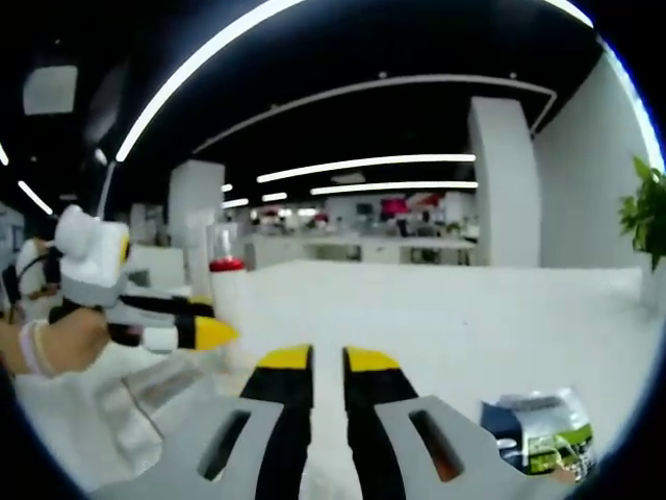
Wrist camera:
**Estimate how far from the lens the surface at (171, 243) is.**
~399.9 centimeters

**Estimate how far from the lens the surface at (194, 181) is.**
~390.0 centimeters

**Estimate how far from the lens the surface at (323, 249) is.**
~318.8 centimeters

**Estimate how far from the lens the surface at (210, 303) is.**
~22.4 centimeters

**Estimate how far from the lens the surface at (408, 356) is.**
~23.9 centimeters

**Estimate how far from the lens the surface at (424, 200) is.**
~445.7 centimeters

